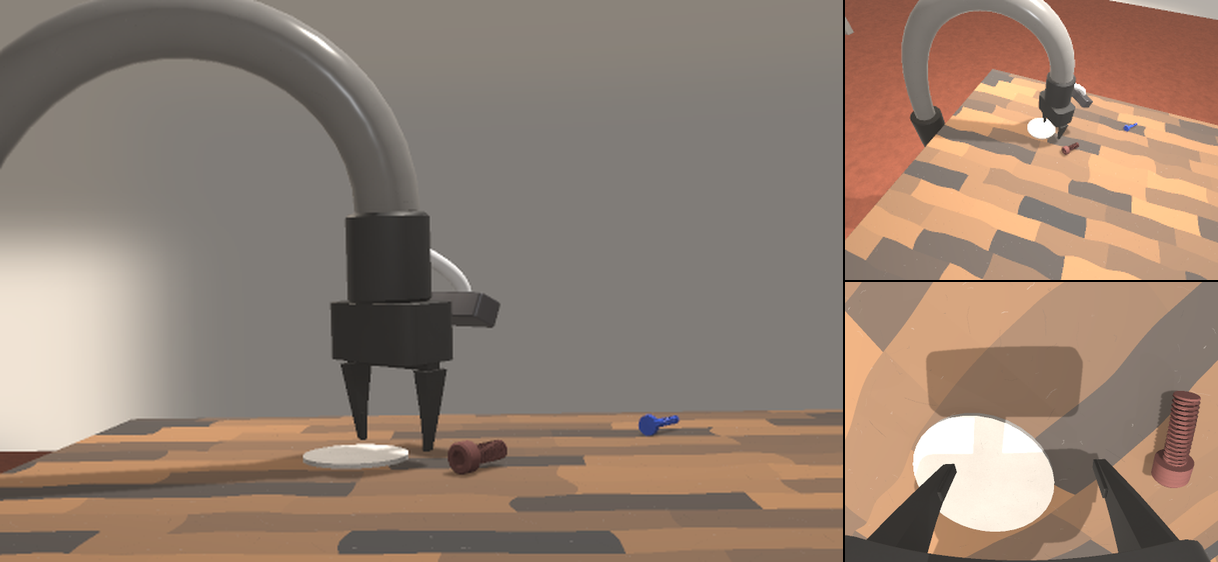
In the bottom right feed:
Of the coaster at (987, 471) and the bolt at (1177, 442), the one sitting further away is the coaster.
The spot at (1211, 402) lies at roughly 11 centimetres from the camera.
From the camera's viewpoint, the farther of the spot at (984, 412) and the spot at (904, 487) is the spot at (904, 487).
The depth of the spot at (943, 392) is 11 centimetres.
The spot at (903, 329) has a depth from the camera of 10 centimetres.
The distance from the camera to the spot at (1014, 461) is 12 centimetres.
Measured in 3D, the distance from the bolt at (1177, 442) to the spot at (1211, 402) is 4 centimetres.
